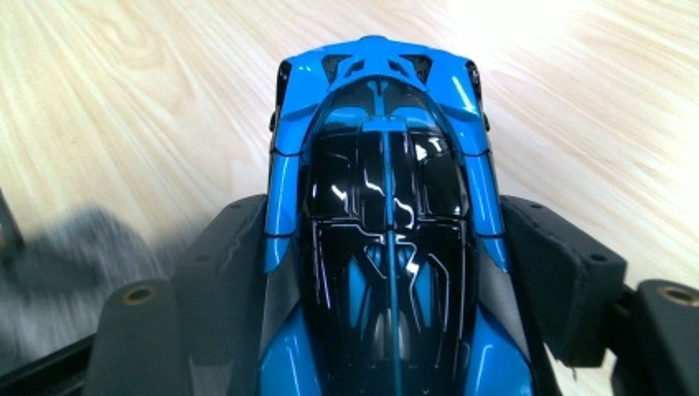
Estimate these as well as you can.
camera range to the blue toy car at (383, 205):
7.4 centimetres.
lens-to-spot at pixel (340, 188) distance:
7.6 centimetres.
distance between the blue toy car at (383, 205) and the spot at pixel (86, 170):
24.1 centimetres.
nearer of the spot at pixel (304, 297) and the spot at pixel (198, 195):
The spot at pixel (304, 297).
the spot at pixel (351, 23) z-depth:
27.1 centimetres.
